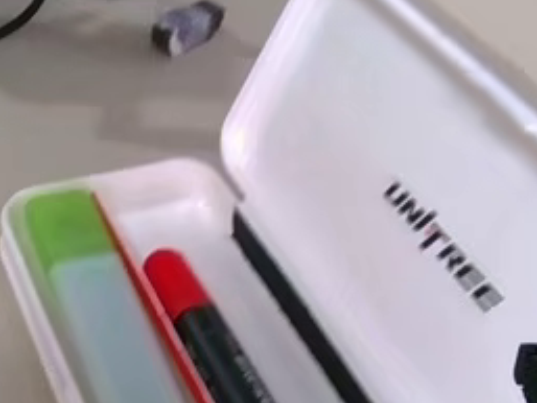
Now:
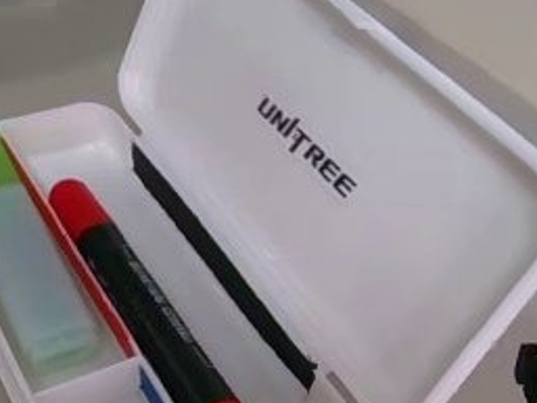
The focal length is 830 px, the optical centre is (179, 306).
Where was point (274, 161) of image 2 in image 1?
[401, 257]
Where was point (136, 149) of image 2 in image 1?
[239, 216]
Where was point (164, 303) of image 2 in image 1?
out of view
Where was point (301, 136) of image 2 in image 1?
[437, 233]
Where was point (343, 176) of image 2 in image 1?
[487, 286]
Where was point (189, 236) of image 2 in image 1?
[294, 322]
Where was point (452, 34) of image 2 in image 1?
out of view
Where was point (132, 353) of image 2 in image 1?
out of view
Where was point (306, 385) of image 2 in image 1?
out of view
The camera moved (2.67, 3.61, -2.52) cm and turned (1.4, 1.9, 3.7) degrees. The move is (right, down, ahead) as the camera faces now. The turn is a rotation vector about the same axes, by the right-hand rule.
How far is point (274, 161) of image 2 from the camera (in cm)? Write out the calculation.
Match in image 1: (401, 257)
Lens distortion: small
With the camera's turn undone = (401, 257) rotated by (-1.4, -1.9, -3.7) degrees = (369, 264)
Shift in y = 264 - 161 = 103 px
Pixels from centre = 264 - 306 = -42 px
Depth = (focal length * move down - pixels from centre * move ahead) / shift = (830 * 3.61 - (-42) * (-2.52)) / 103 = (2996.3 - 105.84) / 103 = 2890.46 / 103 = 28.1 cm
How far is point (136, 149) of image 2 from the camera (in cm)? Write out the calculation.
Match in image 1: (239, 216)
Lens distortion: small
With the camera's turn undone = (239, 216) rotated by (-1.4, -1.9, -3.7) degrees = (206, 234)
Shift in y = 234 - 149 = 85 px
Pixels from centre = 234 - 306 = -72 px
Depth = (focal length * move down - pixels from centre * move ahead) / shift = (830 * 3.61 - (-72) * (-2.52)) / 85 = (2996.3 - 181.44) / 85 = 2814.86 / 85 = 33.1 cm
